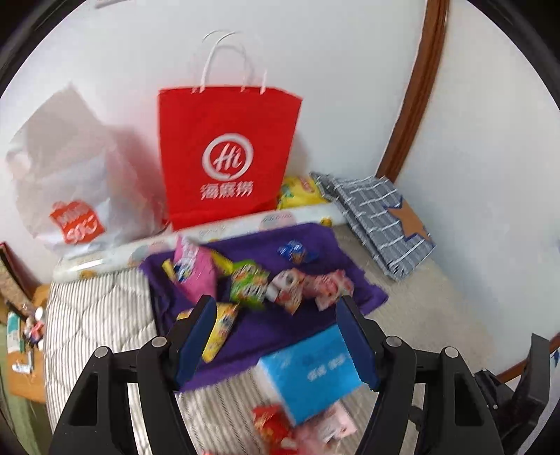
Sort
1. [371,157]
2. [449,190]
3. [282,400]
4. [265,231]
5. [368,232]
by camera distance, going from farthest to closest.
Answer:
[371,157]
[449,190]
[368,232]
[265,231]
[282,400]

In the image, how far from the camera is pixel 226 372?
0.214 meters

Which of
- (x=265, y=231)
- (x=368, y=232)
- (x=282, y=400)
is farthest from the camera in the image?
(x=368, y=232)

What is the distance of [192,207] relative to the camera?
375mm

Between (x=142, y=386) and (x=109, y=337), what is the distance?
285 millimetres

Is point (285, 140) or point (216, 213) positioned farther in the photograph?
point (216, 213)

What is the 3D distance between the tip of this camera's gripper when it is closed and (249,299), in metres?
0.159

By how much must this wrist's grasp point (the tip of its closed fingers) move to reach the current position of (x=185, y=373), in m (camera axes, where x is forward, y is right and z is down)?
(-0.065, -0.034, 0.015)

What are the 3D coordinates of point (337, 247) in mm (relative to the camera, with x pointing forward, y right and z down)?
(402, 118, 8)

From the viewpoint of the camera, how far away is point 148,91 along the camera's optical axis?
26.0 cm

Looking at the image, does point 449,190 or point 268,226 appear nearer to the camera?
point 268,226

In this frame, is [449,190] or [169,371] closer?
[169,371]

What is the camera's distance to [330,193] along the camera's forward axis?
523 millimetres

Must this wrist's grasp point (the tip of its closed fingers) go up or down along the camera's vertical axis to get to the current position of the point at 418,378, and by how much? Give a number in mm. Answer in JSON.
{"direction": "down", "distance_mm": 19}

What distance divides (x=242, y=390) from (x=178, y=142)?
14.16 inches

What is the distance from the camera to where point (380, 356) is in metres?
0.066

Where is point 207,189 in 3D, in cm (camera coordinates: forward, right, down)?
(36.3, -12.2, -9.6)

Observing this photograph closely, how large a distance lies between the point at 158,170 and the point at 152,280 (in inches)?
9.48

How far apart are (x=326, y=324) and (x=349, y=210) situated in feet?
0.902

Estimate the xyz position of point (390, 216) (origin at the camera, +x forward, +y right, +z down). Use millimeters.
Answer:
(528, 314, -74)

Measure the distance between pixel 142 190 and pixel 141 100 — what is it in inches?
6.79

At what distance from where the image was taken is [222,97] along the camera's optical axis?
25.5 centimetres

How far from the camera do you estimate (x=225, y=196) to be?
38.9cm

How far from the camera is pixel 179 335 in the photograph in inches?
3.02

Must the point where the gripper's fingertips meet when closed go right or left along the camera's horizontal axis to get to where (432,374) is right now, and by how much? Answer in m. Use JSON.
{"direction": "right", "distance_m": 0.062}

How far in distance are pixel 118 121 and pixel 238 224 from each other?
1.040 ft

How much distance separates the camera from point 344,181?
0.566 m
